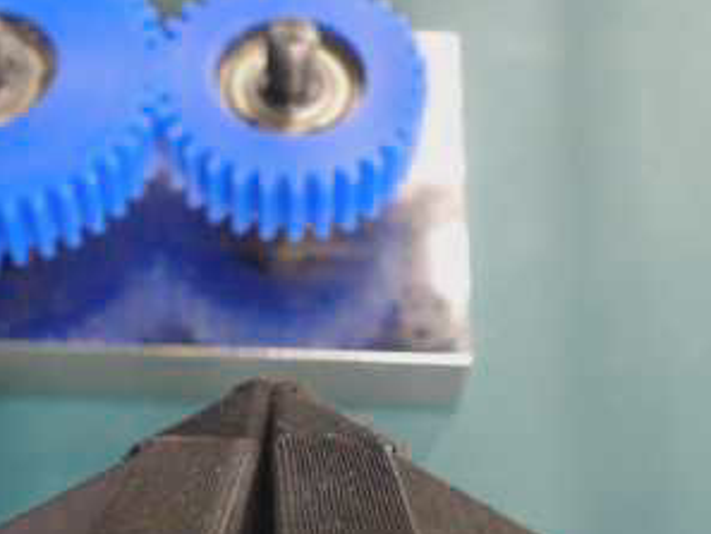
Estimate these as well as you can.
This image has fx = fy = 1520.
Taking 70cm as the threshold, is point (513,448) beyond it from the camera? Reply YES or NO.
NO.

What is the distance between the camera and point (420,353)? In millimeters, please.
About 353mm.

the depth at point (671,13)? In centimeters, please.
Its depth is about 44.2cm.

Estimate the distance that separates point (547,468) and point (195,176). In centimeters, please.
They're about 10.9cm apart.

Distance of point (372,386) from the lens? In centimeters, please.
Its depth is about 36.1cm.

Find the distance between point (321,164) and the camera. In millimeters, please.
Maybe 325mm.

